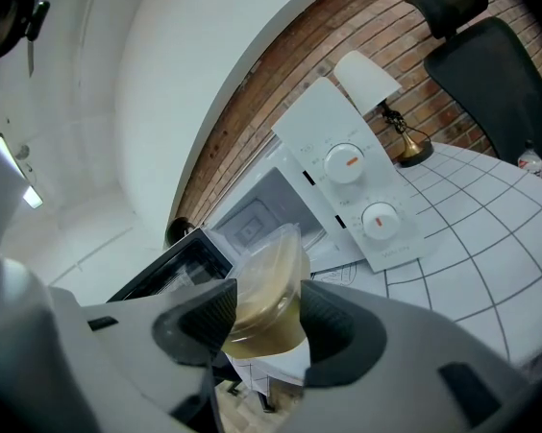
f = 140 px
Query: Point column 252, row 237 is how far from the camera?
Result: Somewhere near 51.5 cm.
Query: Point column 331, row 255 is how far from the camera?
Result: Somewhere near 24.3 cm.
Query: Point column 264, row 127 is how far from the camera?
Result: Somewhere near 61.2 cm.
Query: Point column 200, row 199 is how far from the camera?
Result: Somewhere near 113.4 cm.
